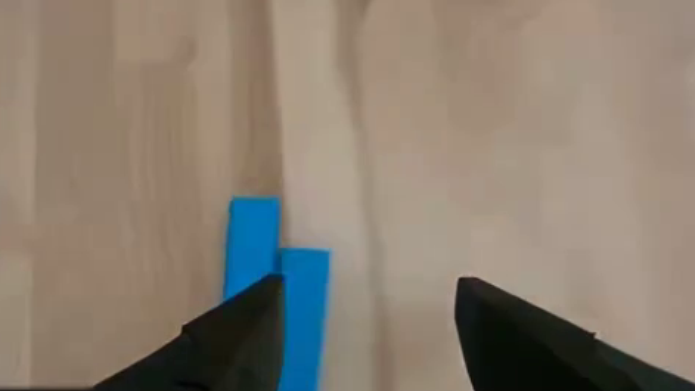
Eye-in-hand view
> How far away from the viewer does the spot at pixel <201, 143> sit? Give it in cm. A rough figure will do.
27
> Compute the depth of the spot at pixel <42, 22> in camera coordinates. Give it in cm. A rough figure will do.
28
> Distance of the spot at pixel <676, 326> from the lens? Give it in cm. A rough figure will do.
25
> From the camera, how far is the spot at pixel <196, 286>? Give it in cm. A rough figure will do.
25
> From the camera, how far is the spot at pixel <244, 226>? Give it in cm. A rough figure will do.
23
> Estimate the camera's range to the spot at pixel <170, 329>. Give it in cm. A rough figure will do.
25
> i need the depth for the spot at pixel <260, 176>
Give it in cm. A rough figure will do.
26
> What's the length of the vector from the spot at pixel <196, 286> to the spot at pixel <42, 22>? Give it in cm. A rough figure will do.
19
